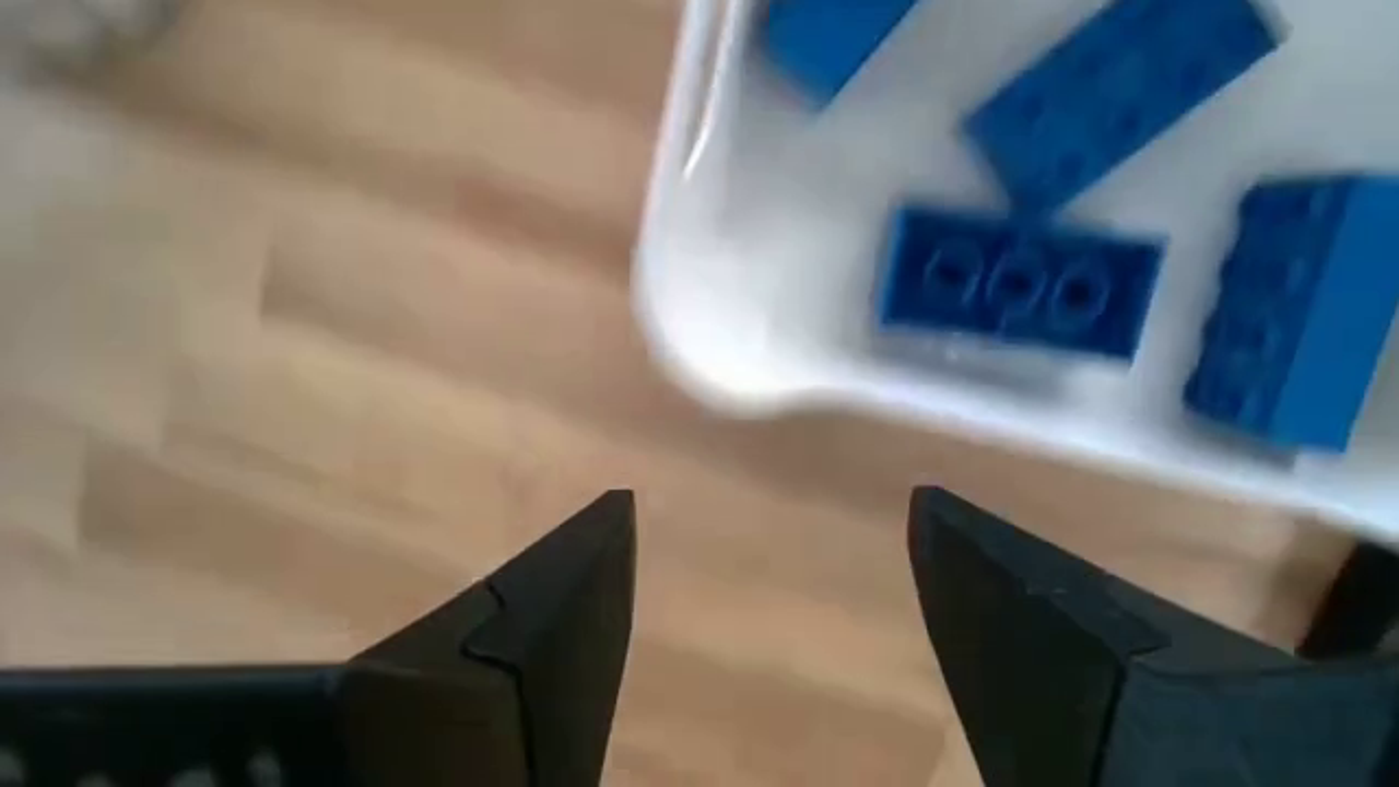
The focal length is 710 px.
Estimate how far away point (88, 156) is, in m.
0.21
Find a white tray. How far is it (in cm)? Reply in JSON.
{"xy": [779, 178], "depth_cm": 19.8}
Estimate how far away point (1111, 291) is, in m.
0.17
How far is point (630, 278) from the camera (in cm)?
20.6
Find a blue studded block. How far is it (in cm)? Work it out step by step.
Pixel: (1002, 280)
Edge pixels: (887, 264), (1149, 303)
Apparent span = √((1149 − 887)² + (303 − 264)²) = 265 px
Real span ≈ 6.3 cm
Depth = focal length × real span ÷ apparent span = 710 × 6.3 ÷ 265 = 16.9 cm
